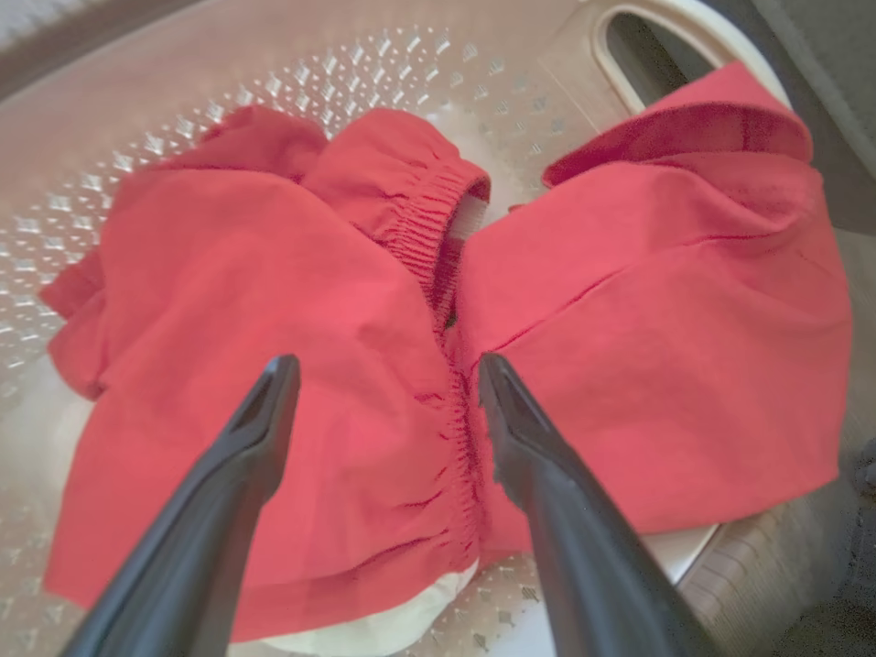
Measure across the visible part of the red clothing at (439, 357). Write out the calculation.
True span ~ 16.7 cm
Edge pixels: (419, 119), (458, 570)
Apparent span = sqrt((458 - 419)**2 + (570 - 119)**2) = 453 px
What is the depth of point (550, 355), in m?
0.147
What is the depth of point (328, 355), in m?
0.142
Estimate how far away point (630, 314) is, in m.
0.138
